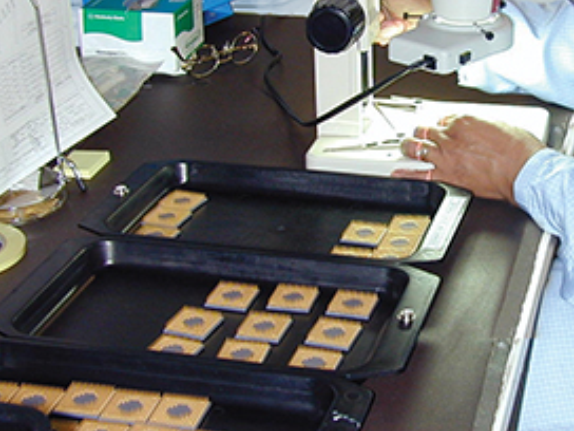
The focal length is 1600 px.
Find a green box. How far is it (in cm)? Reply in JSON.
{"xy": [144, 26], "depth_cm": 171.6}
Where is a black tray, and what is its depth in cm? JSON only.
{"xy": [188, 275], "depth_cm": 129.3}
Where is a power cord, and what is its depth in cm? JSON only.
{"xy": [347, 102], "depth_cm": 146.4}
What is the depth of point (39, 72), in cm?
139.6
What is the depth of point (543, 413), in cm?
135.1
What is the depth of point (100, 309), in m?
1.248
